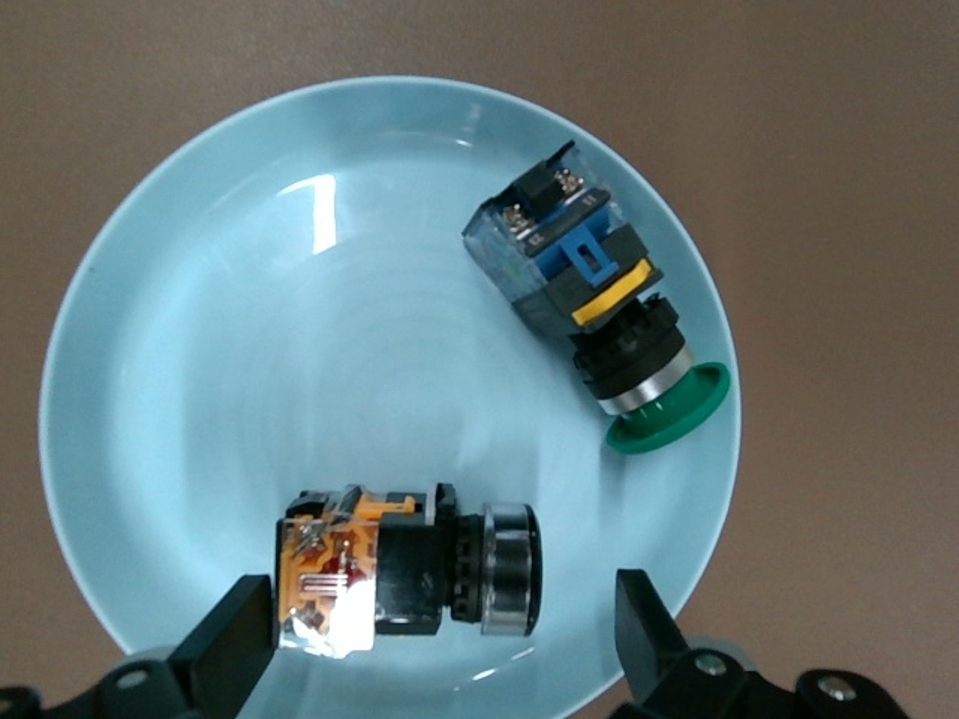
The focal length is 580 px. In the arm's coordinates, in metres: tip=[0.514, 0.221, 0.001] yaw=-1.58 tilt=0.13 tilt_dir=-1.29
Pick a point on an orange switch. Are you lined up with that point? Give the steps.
Orange switch: at (406, 569)
Spot straight below the gripper: (447, 585)
Gap right in the image: about -0.011 m
Gap up in the image: about 0.013 m
Image right, in the arm's axes = (cos(yaw), sin(yaw)) = (cos(-1.58), sin(-1.58)) = (-0.009, -1.000)
Image up, in the arm's axes = (-sin(yaw), cos(yaw)) = (1.000, -0.009)
Move = gap right * image right + gap up * image up = -0.011 * (-0.009, -1.000) + 0.013 * (1.000, -0.009) = (0.013, 0.011) m
New position = tip + move = (0.514, 0.221) + (0.013, 0.011) = (0.527, 0.232) m
Length of the move = sqrt(0.013^2 + 0.011^2) = 0.017 m
Lined up (within 0.02 m)? 0.017 < 0.02, so yes
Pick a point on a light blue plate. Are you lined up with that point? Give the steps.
Light blue plate: at (225, 300)
Spot straight below the gripper: (447, 585)
Gap right in the image: about -0.060 m
Gap up in the image: about 0.081 m
Image right, in the arm's axes = (cos(yaw), sin(yaw)) = (cos(-1.58), sin(-1.58)) = (-0.009, -1.000)
Image up, in the arm's axes = (-sin(yaw), cos(yaw)) = (1.000, -0.009)
Move = gap right * image right + gap up * image up = -0.060 * (-0.009, -1.000) + 0.081 * (1.000, -0.009) = (0.082, 0.059) m
New position = tip + move = (0.514, 0.221) + (0.082, 0.059) = (0.596, 0.280) m
Length of the move = sqrt(0.082^2 + 0.059^2) = 0.101 m
Lined up (within 0.02 m)? 0.101 >= 0.02, so no
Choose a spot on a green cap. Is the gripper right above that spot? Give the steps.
Green cap: at (672, 412)
Spot straight below the gripper: (447, 585)
Gap right in the image: about 0.061 m
Gap up in the image: about 0.049 m
Image right, in the arm's axes = (cos(yaw), sin(yaw)) = (cos(-1.58), sin(-1.58)) = (-0.009, -1.000)
Image up, in the arm's axes = (-sin(yaw), cos(yaw)) = (1.000, -0.009)
Move = gap right * image right + gap up * image up = 0.061 * (-0.009, -1.000) + 0.049 * (1.000, -0.009) = (0.048, -0.061) m
New position = tip + move = (0.514, 0.221) + (0.048, -0.061) = (0.562, 0.160) m
Length of the move = sqrt(0.048^2 + (-0.061)^2) = 0.078 m
Lined up (within 0.02 m)? 0.078 >= 0.02, so no
